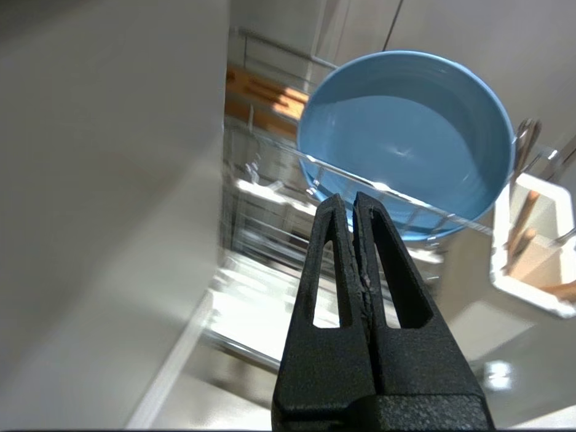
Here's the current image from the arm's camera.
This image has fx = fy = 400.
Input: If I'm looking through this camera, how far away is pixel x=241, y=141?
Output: 425 mm
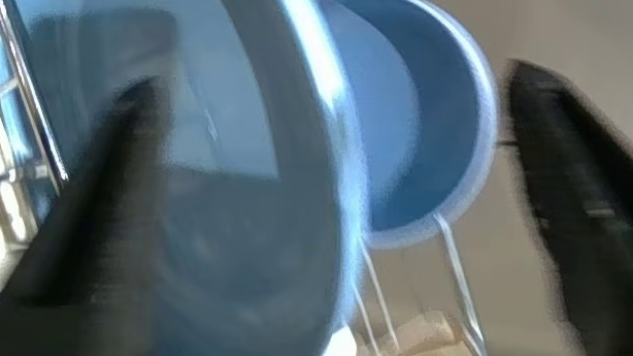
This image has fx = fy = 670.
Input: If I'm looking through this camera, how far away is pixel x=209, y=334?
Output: 251 mm
